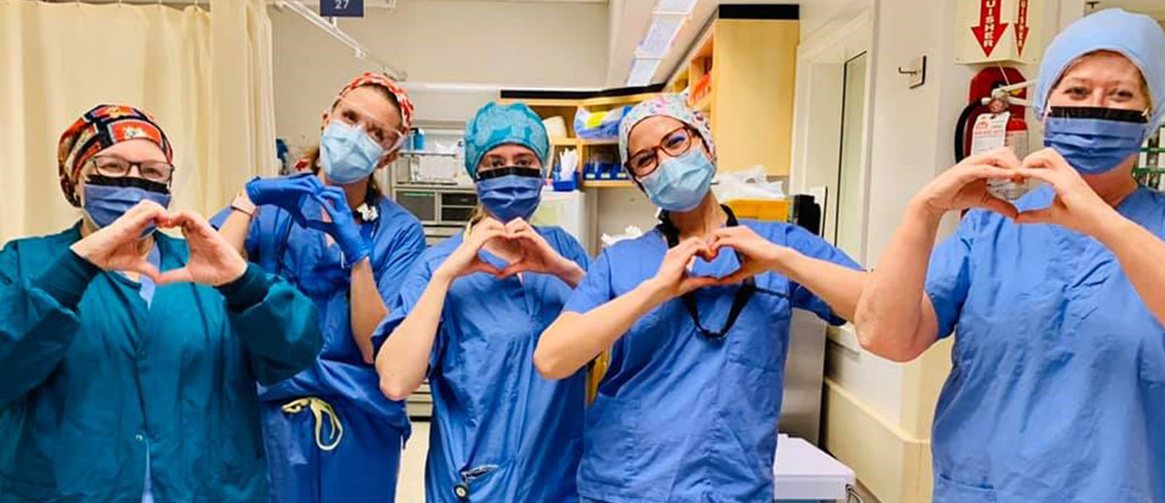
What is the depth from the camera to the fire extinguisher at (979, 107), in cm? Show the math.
Edge pixels: (1018, 68), (955, 160)
Real size across the line of sight ≈ 26.1 cm
Apparent size = √((1018 - 955)² + (160 - 68)²) = 112 px
Focal length ≈ 720 px
Distance = focal length · real size / apparent size = 720 · 26.1 / 112 = 167.8 cm
